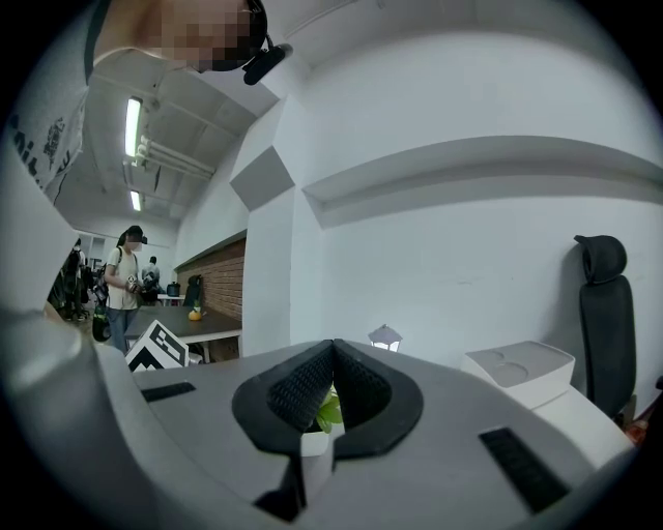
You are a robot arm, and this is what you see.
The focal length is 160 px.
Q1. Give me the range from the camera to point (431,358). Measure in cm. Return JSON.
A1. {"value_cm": 45.3}

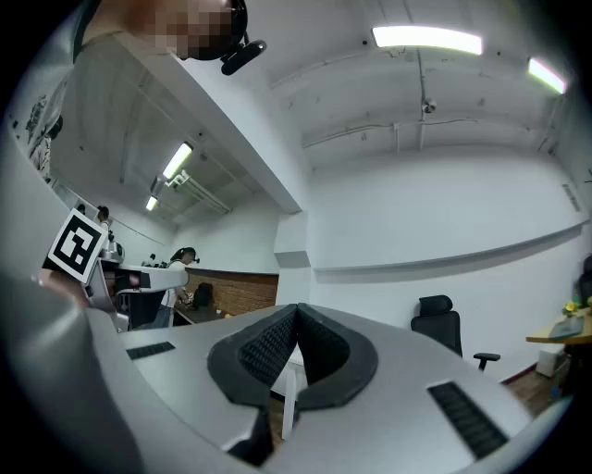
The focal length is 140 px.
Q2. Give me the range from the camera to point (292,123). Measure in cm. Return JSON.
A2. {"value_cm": 170.1}

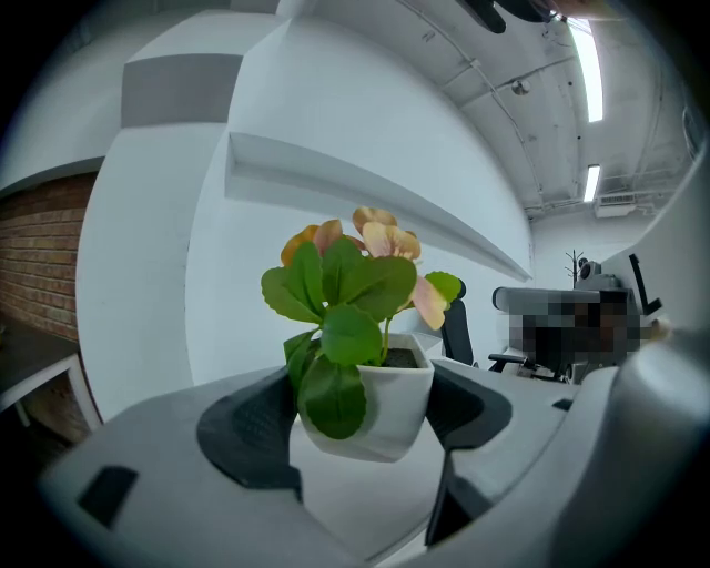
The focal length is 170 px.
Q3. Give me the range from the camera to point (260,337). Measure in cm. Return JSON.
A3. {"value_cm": 52.4}

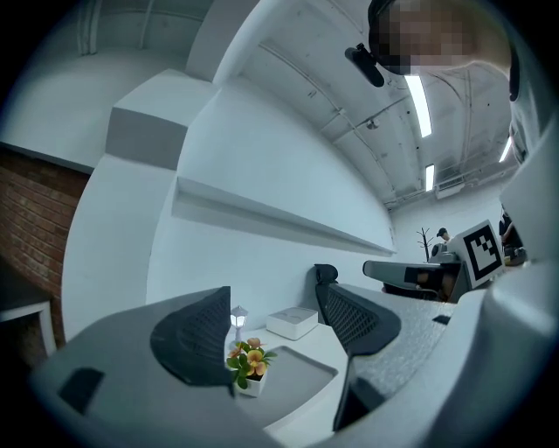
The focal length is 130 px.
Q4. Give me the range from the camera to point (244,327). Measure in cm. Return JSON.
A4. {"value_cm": 64.6}

